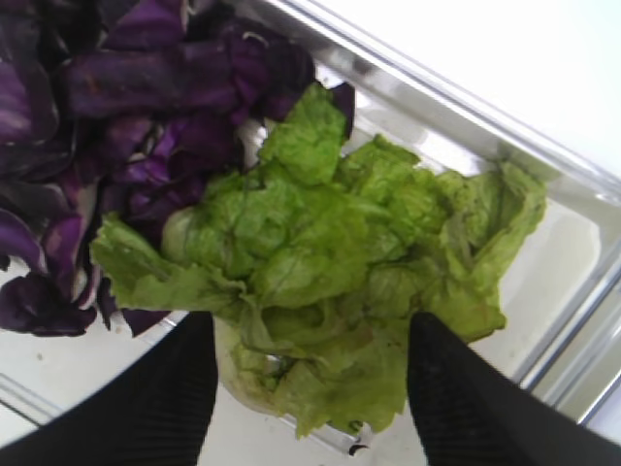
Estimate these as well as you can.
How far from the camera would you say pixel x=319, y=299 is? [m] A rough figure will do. 0.13
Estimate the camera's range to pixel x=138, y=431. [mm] 71
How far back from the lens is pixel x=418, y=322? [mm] 109
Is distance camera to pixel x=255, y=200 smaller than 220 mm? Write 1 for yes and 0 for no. 1
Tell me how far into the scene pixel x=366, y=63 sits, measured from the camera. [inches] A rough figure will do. 6
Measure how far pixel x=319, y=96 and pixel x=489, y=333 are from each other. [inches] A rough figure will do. 3
